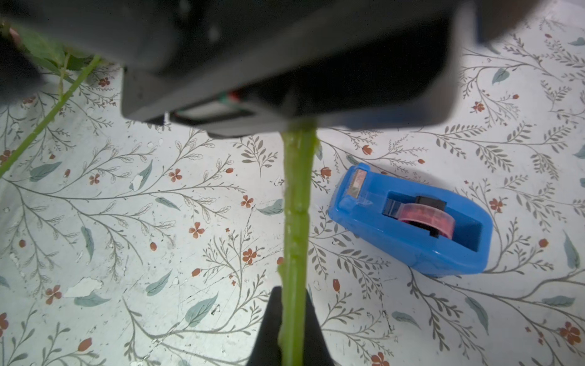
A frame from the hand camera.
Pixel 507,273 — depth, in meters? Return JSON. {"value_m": 0.20}
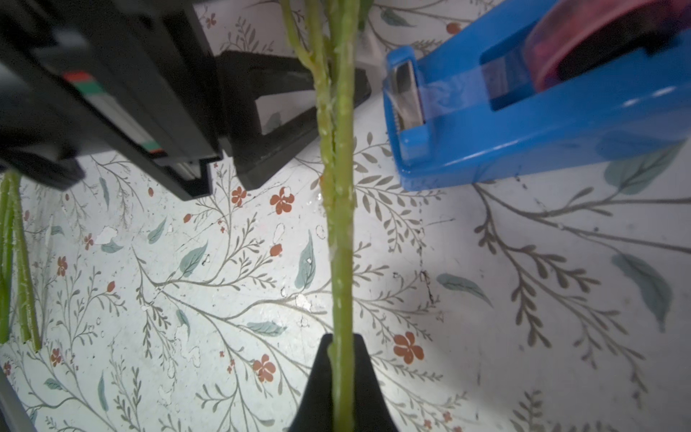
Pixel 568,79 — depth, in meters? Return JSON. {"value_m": 0.08}
